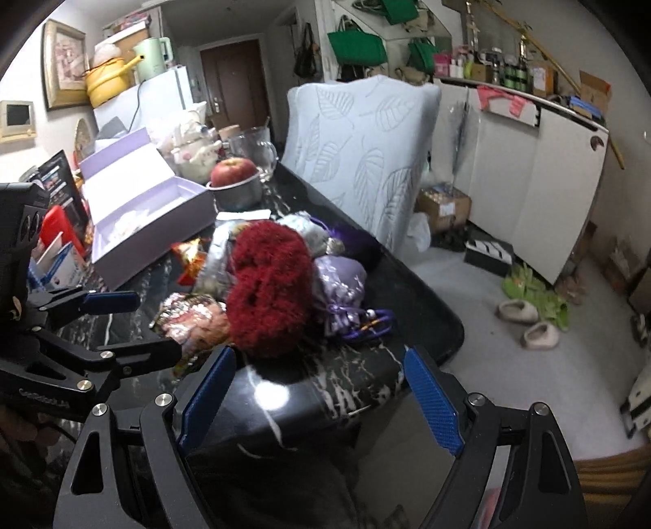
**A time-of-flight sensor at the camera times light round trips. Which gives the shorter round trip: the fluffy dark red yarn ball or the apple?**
The fluffy dark red yarn ball

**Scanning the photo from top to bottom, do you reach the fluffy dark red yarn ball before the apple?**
No

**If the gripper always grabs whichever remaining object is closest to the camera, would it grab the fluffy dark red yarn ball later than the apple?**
No

